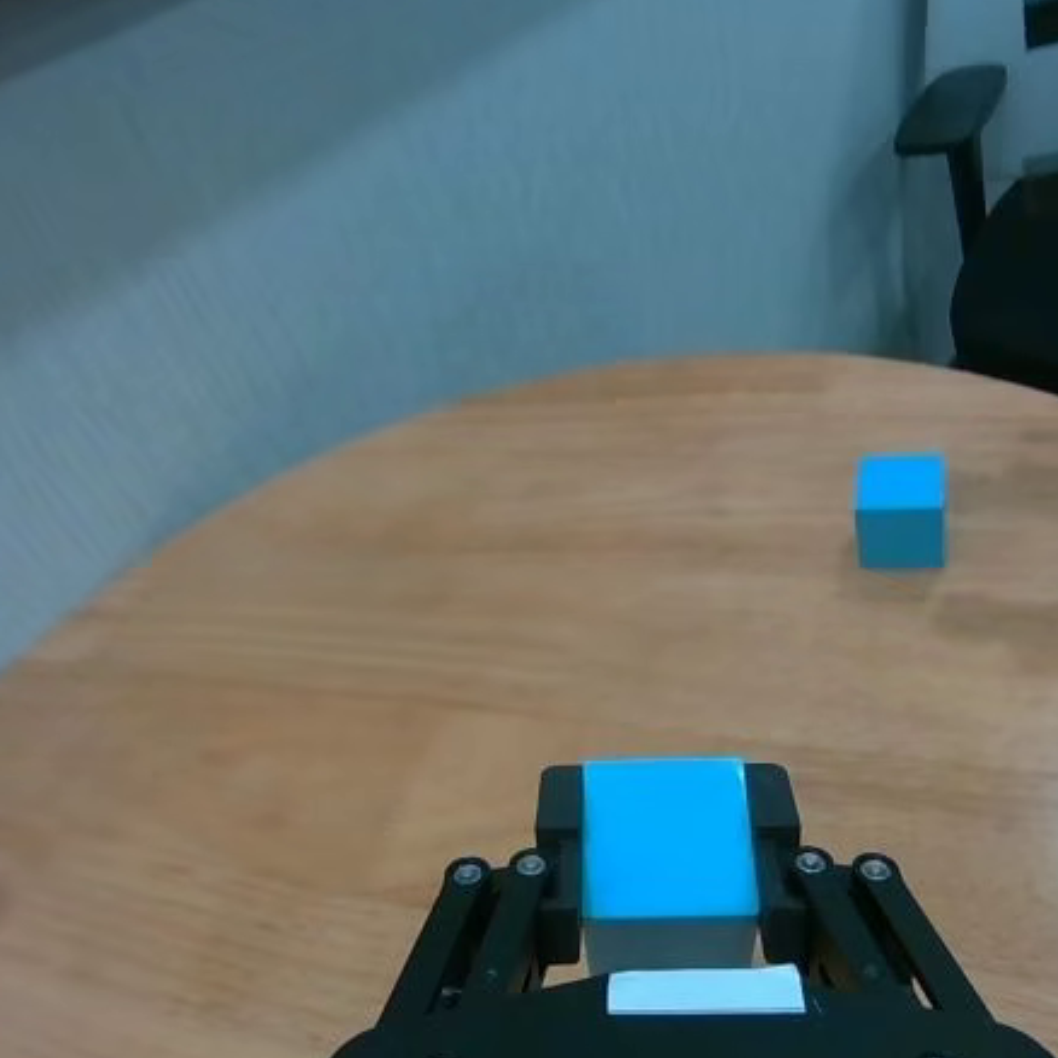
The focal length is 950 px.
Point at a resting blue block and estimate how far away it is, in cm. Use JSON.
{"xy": [902, 491], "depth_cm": 33.4}
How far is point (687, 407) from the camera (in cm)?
46.1
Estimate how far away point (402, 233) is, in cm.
59.2
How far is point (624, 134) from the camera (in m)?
0.75
